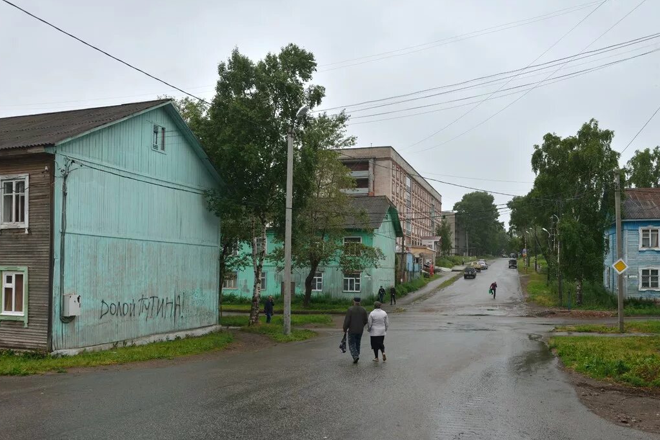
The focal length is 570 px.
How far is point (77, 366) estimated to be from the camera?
14.4 meters

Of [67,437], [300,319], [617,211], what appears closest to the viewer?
[67,437]

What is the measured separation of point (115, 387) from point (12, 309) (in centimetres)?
725

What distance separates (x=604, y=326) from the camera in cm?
2693

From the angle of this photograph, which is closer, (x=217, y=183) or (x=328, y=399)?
(x=328, y=399)

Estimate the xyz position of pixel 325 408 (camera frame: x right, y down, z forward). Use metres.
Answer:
(-0.07, 2.93, 8.93)

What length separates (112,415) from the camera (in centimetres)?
841

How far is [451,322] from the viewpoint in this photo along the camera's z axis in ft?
99.8

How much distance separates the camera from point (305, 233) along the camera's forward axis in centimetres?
3524

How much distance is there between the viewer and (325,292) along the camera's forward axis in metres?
45.1

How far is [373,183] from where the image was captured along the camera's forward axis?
76.3m

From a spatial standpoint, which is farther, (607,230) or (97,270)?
(607,230)

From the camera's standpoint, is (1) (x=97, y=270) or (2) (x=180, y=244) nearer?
(1) (x=97, y=270)

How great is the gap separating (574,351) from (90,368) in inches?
526

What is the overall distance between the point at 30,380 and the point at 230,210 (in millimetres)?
11445

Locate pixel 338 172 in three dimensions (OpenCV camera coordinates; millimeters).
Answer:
(538, -3060, 37105)

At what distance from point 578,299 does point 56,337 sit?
37124 mm

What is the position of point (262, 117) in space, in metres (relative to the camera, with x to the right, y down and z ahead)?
(-2.70, -4.13, 23.09)

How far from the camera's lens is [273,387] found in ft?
35.5

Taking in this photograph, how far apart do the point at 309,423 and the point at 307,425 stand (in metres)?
0.11

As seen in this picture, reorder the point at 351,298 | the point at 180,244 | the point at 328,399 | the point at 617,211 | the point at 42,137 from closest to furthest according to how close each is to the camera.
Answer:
the point at 328,399 < the point at 42,137 < the point at 180,244 < the point at 617,211 < the point at 351,298

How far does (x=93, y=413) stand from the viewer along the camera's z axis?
337 inches

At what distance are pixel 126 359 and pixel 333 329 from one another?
13.7 m
